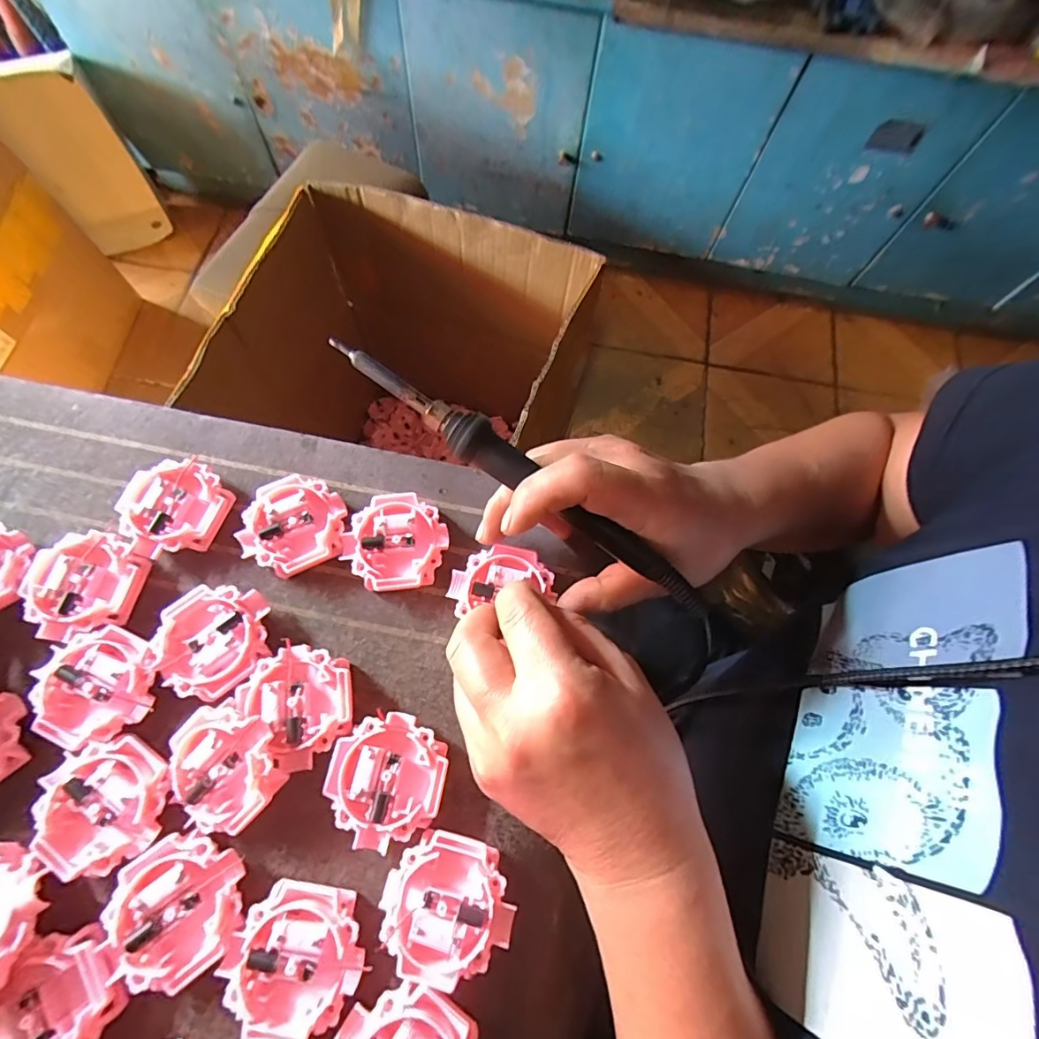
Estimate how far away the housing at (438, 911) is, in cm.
21.2
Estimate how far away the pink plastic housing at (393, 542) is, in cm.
26.9
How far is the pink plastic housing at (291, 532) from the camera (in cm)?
26.9
